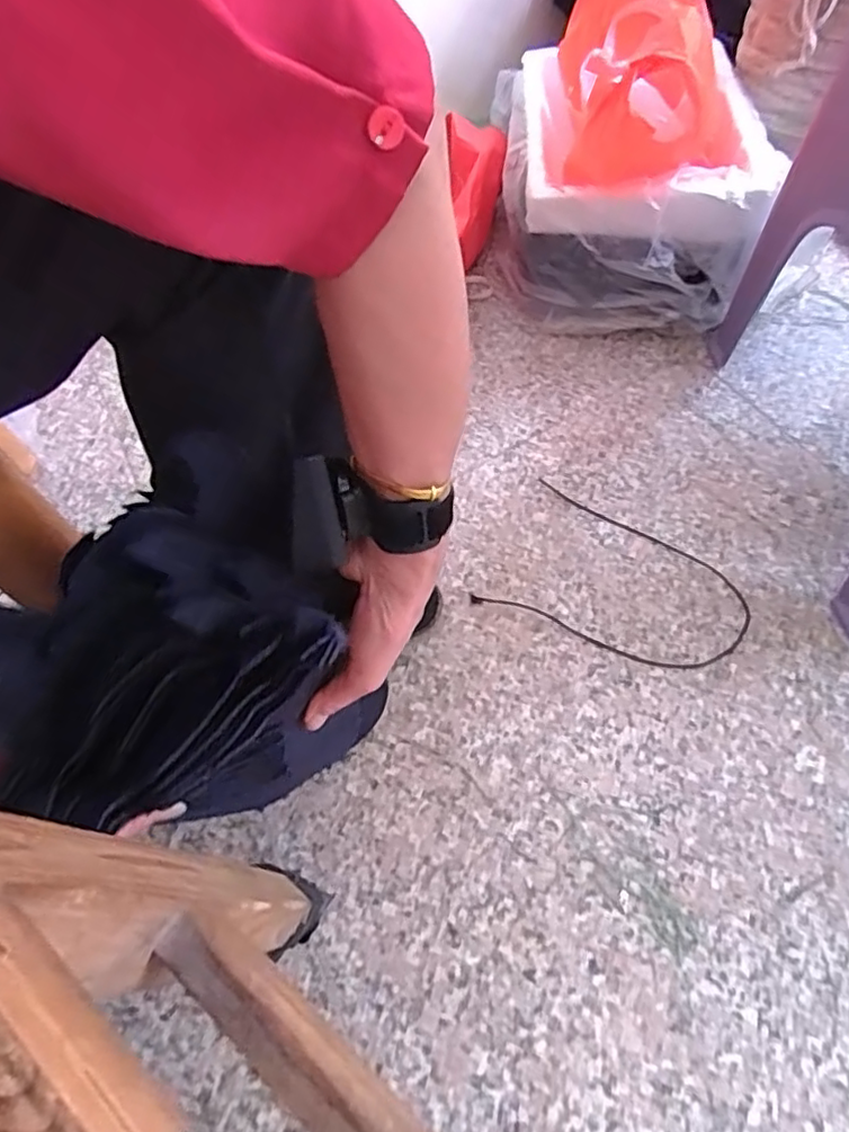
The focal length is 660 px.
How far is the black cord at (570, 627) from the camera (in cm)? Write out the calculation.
Edge pixels: (468, 594), (750, 625)
True span ≈ 26.3 cm
Span in the image = √((750 - 468)² + (625 - 594)²) = 284 px
Distance from the camera = focal length × true span / span in the image = 660 × 26.3 / 284 = 61.1 cm
